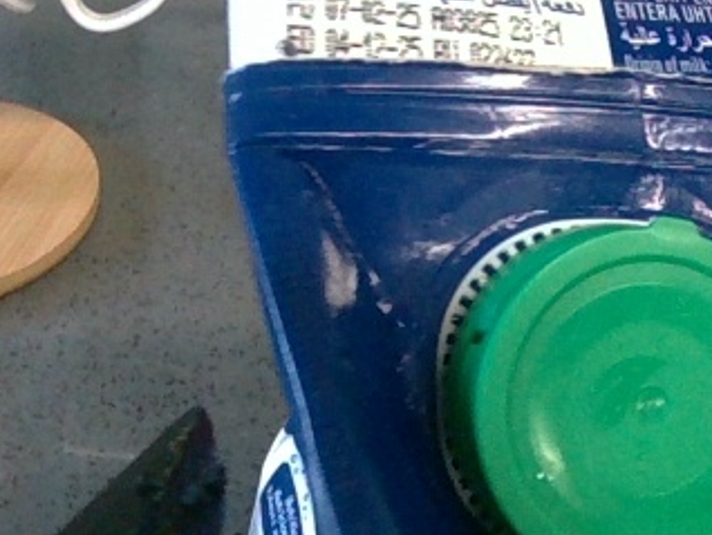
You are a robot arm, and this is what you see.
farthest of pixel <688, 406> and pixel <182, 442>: pixel <182, 442>
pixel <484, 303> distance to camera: 7.1 cm
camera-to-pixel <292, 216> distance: 7.3 cm
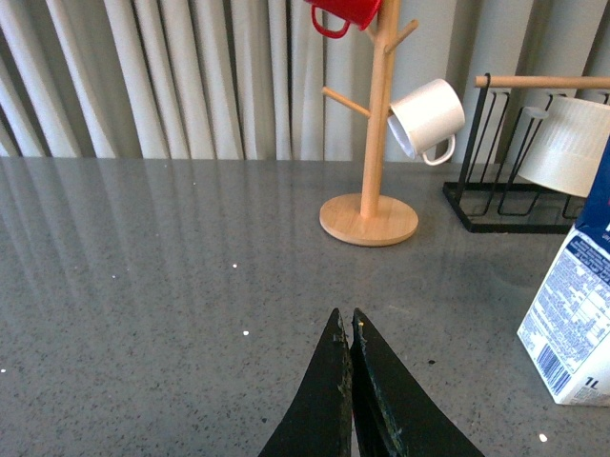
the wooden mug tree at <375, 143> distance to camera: 43.4 cm
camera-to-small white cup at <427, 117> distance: 40.5 cm
